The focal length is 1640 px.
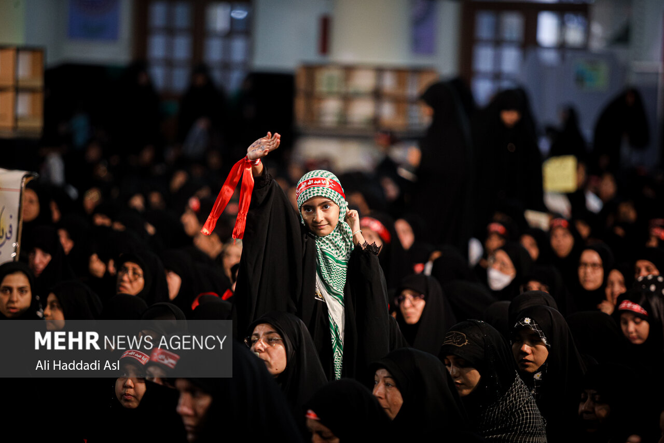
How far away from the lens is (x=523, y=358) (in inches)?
257

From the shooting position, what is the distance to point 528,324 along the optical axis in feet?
21.3

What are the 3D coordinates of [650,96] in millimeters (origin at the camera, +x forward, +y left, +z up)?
(25156, -4876, 1905)

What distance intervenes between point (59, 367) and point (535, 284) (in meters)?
2.96

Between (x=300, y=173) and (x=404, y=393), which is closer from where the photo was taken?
(x=404, y=393)

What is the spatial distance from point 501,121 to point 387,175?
19.4 feet

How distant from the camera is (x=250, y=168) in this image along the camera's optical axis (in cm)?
579

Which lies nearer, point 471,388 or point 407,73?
point 471,388

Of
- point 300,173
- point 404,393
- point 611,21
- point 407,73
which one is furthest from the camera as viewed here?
point 611,21

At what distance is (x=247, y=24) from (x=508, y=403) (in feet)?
92.1

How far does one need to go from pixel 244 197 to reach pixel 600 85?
69.9 feet

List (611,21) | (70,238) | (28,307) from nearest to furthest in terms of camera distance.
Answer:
1. (28,307)
2. (70,238)
3. (611,21)

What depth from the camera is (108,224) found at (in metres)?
12.2

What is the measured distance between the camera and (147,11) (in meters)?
32.9

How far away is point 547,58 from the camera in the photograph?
2991cm

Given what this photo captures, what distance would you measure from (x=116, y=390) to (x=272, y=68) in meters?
27.4

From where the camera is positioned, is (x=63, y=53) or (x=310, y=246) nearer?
(x=310, y=246)

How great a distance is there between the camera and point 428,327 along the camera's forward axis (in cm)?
771

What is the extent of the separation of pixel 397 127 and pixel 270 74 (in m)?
5.37

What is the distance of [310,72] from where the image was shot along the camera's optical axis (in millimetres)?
25750

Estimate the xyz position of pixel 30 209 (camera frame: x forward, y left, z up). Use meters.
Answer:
(11.81, 2.17, 0.09)

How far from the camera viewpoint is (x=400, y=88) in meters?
25.8

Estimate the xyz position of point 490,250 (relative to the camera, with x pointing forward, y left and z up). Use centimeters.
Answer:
(1220, -118, -22)
